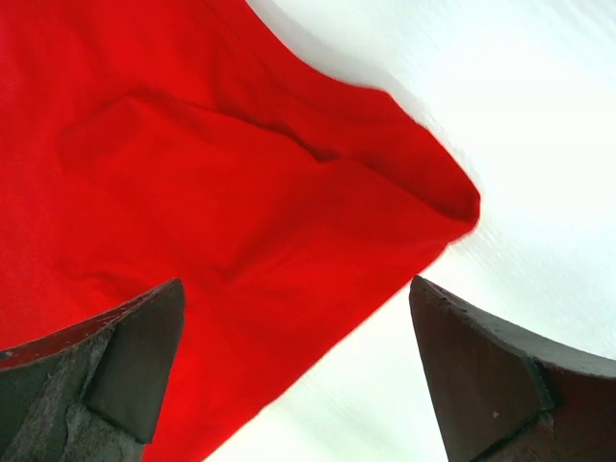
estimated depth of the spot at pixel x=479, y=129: 0.203 m
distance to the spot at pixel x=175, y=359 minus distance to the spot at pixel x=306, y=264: 0.053 m
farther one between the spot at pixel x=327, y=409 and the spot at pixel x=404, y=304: the spot at pixel x=327, y=409
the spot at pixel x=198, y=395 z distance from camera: 0.308 m
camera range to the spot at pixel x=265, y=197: 0.241 m
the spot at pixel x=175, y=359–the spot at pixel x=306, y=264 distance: 0.143 m
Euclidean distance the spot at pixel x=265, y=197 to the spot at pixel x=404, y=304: 0.113 m
